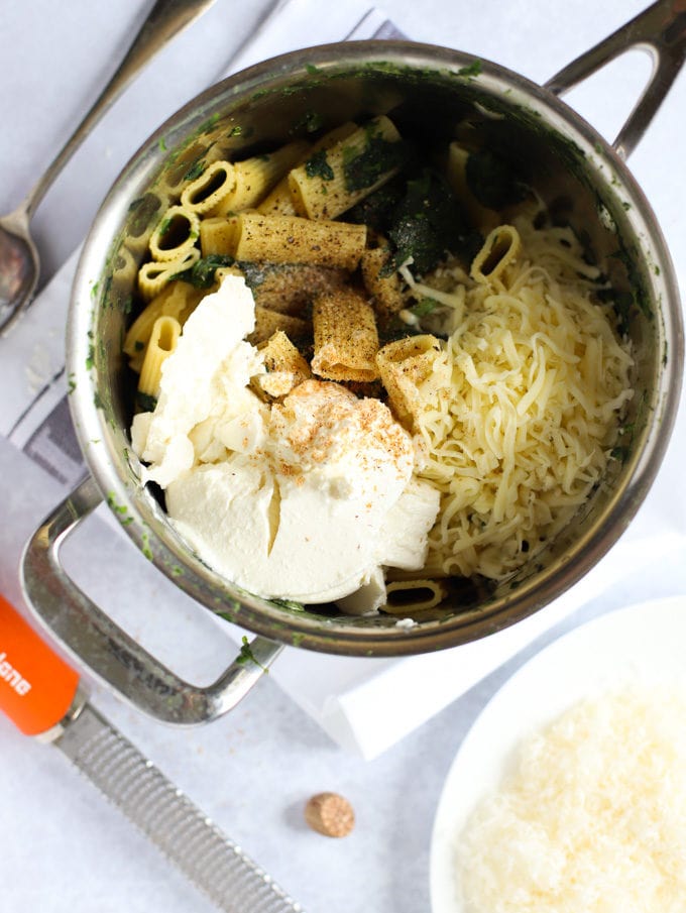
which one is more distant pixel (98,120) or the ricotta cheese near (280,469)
Pixel (98,120).
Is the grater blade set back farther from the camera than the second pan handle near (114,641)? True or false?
True.
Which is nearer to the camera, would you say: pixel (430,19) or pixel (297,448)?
Pixel (297,448).
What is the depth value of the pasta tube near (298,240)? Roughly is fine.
0.49 m.
